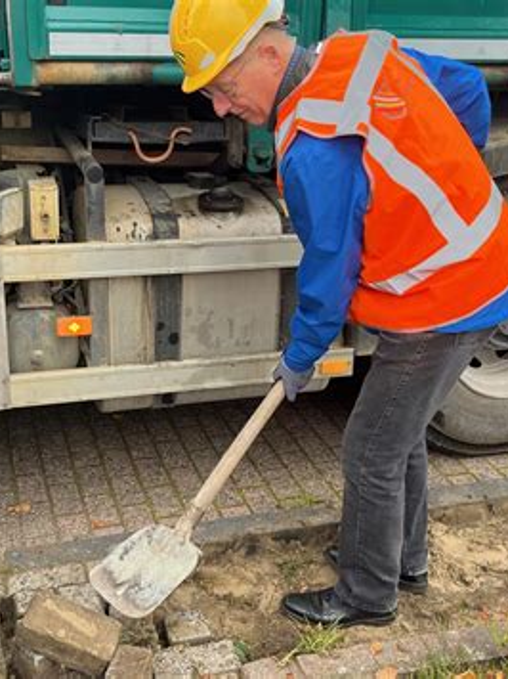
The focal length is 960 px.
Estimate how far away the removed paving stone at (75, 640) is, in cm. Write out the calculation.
Edges: (23, 613), (114, 654)
Real span: about 27.3 cm
Span in pixels = sqrt((114 - 23)^2 + (654 - 613)^2) = 100 px
Distance from the camera = focal length * real span / span in pixels = 960 * 27.3 / 100 = 262.1 cm
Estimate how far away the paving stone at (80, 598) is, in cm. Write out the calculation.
Edges: (57, 587), (105, 611)
Real span: about 16.6 cm
Span in pixels = sqrt((105 - 57)^2 + (611 - 587)^2) = 54 px
Distance from the camera = focal length * real span / span in pixels = 960 * 16.6 / 54 = 295.1 cm
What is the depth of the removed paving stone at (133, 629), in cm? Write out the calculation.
Edges: (107, 608), (159, 643)
Real span: about 18.3 cm
Span in pixels = sqrt((159 - 107)^2 + (643 - 608)^2) = 63 px
Distance from the camera = focal length * real span / span in pixels = 960 * 18.3 / 63 = 278.9 cm
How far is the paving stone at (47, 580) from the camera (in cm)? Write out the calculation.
Edges: (7, 583), (86, 572)
Real span: about 25.7 cm
Span in pixels = sqrt((86 - 7)^2 + (583 - 572)^2) = 80 px
Distance from the camera = focal length * real span / span in pixels = 960 * 25.7 / 80 = 308.4 cm
